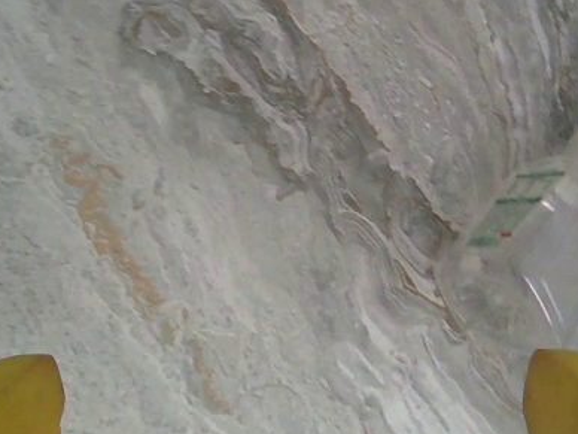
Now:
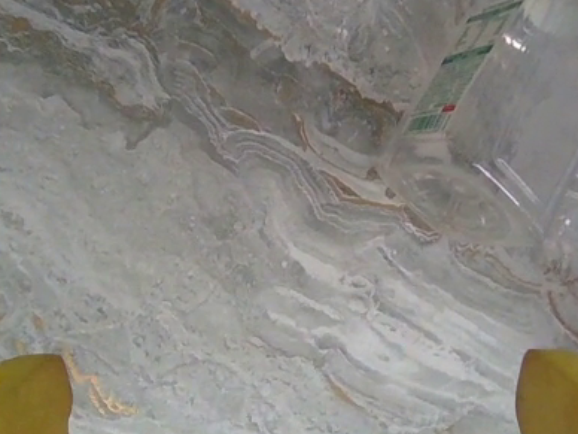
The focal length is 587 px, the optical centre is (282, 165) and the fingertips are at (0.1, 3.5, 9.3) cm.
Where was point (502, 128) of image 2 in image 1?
[545, 260]
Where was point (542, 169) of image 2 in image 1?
[568, 299]
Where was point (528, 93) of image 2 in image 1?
[564, 238]
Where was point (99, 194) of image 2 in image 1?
[250, 227]
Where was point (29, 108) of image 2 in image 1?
[223, 148]
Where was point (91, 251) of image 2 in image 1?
[234, 270]
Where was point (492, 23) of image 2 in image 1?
[538, 182]
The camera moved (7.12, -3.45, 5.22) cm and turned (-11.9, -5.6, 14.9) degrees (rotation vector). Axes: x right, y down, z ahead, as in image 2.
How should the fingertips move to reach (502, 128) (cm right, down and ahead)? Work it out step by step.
In image 1: (545, 260)
Lens distortion: small
Without the rotation = (545, 260) rotated by (11.9, 5.6, -14.9) degrees = (617, 58)
Parallax in x = 617 - 502 = 115 px
Pixels from centre = 617 - 282 = 335 px
Depth = (focal length · move right - pixels from centre · move ahead) / parallax = (587 · 7.12 - 335 · 5.22) / 115 = (4179.44 - 1748.7) / 115 = 2430.74 / 115 = 21.1 cm
Right of the camera = (x - centre x) · depth / focal length = (502 - 282) · 21.1 / 587 = 7.9 cm
Down from the camera = (y - centre y) · depth / focal length = (128 - 165) · 21.1 / 587 = -1.3 cm
From the fingertips = (right, down, depth) - fingertips = (7.9, -1.3, 21.1) - (0.1, 3.5, 9.3) = (7.8, -4.8, 11.8) cm
Between the fingers? no
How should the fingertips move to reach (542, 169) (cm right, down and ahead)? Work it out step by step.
In image 1: (568, 299)
Lens distortion: small
Without the rotation = (568, 299) rotated by (11.9, 5.6, -14.9) degrees = (649, 92)
Parallax in x = 649 - 542 = 107 px
Pixels from centre = 649 - 282 = 367 px
Depth = (focal length · move right - pixels from centre · move ahead) / parallax = (587 · 7.12 - 367 · 5.22) / 107 = (4179.44 - 1915.74) / 107 = 2263.7 / 107 = 21.2 cm
Right of the camera = (x - centre x) · depth / focal length = (542 - 282) · 21.2 / 587 = 9.4 cm
Down from the camera = (y - centre y) · depth / focal length = (169 - 165) · 21.2 / 587 = 0.1 cm
From the fingertips = (right, down, depth) - fingertips = (9.4, 0.1, 21.2) - (0.1, 3.5, 9.3) = (9.3, -3.4, 11.9) cm
Between the fingers? no
